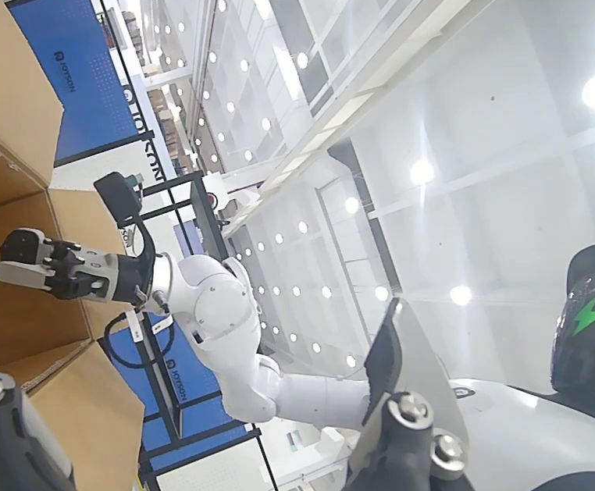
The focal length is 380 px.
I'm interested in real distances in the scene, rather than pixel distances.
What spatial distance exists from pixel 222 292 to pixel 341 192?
6.228 m

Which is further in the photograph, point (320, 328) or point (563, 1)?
point (320, 328)

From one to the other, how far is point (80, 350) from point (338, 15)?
5768 mm

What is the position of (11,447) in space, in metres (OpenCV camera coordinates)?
(-0.056, 0.040, 0.059)

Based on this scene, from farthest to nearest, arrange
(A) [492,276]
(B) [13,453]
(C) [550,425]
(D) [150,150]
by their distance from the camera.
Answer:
(A) [492,276] → (D) [150,150] → (C) [550,425] → (B) [13,453]

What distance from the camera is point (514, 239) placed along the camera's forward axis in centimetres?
490.4

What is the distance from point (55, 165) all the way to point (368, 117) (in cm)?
452.4

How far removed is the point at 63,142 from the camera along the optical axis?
2.973 m

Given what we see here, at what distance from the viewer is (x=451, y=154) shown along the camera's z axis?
527.3cm

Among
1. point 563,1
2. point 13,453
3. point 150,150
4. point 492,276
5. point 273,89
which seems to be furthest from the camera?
point 273,89

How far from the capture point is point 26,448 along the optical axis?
6.0 cm

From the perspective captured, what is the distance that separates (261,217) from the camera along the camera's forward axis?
7535mm

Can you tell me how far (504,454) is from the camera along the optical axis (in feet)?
1.304

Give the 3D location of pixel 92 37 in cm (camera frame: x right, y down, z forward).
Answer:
(-177.9, -186.8, 312.6)

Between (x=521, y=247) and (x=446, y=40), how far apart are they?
8.321 feet

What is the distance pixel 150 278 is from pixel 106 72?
350.8cm

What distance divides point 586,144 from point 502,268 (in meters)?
1.508

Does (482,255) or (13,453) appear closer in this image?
(13,453)

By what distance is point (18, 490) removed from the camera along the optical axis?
0.053 meters

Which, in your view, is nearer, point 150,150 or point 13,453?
point 13,453

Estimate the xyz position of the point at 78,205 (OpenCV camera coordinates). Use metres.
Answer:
(-0.329, -0.065, 0.520)

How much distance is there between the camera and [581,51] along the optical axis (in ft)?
13.894

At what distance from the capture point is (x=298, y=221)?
7.158 m
